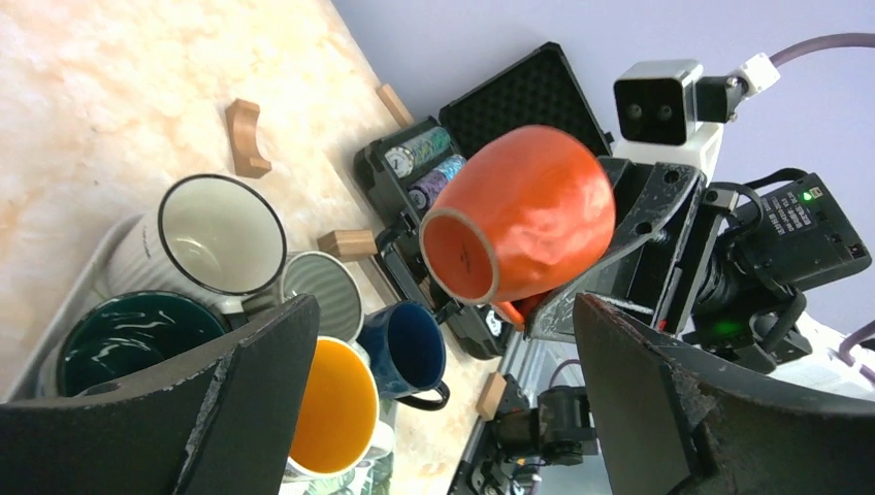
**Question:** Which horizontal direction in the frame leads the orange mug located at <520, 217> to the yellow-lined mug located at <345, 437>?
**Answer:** left

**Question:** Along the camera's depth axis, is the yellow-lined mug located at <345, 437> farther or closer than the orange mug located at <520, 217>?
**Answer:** farther

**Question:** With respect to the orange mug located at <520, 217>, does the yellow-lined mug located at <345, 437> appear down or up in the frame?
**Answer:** down

